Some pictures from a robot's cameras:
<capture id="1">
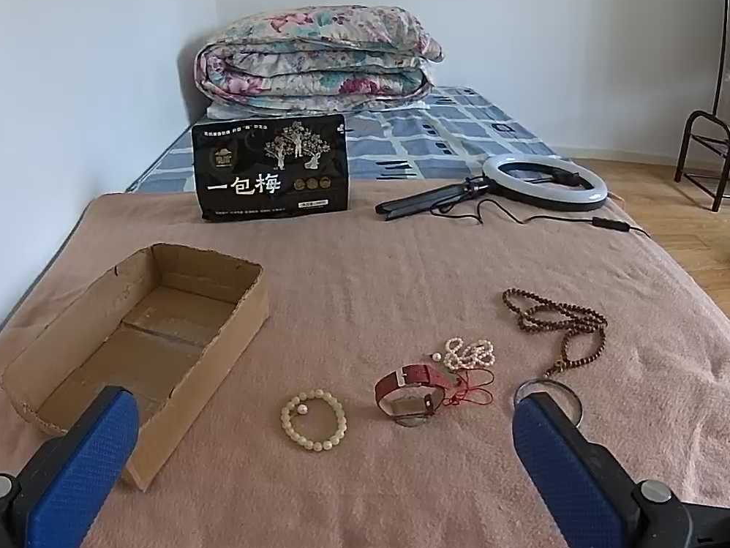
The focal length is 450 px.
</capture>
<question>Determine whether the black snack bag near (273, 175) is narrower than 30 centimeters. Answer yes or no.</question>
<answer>yes</answer>
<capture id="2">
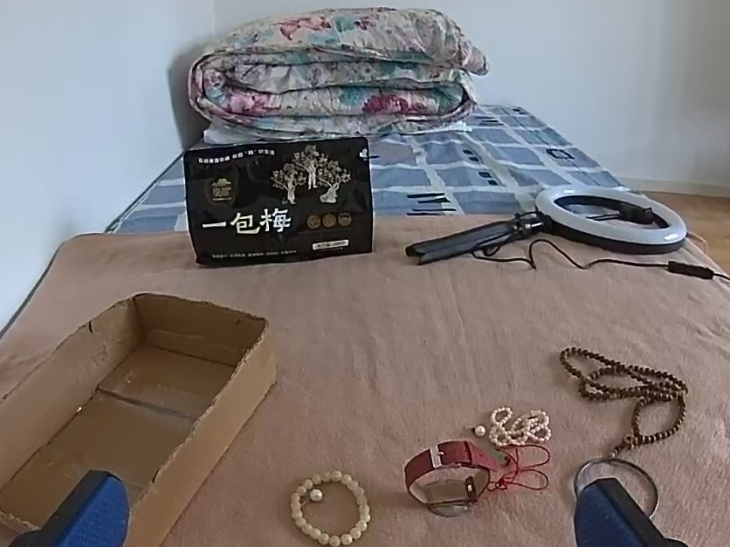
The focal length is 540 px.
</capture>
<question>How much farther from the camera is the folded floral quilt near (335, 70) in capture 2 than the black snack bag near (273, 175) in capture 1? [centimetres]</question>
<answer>53.4 centimeters</answer>
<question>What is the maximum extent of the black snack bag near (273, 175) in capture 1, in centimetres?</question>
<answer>23.6 centimeters</answer>
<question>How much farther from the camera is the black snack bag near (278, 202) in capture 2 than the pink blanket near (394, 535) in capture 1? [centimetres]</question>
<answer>37.8 centimeters</answer>
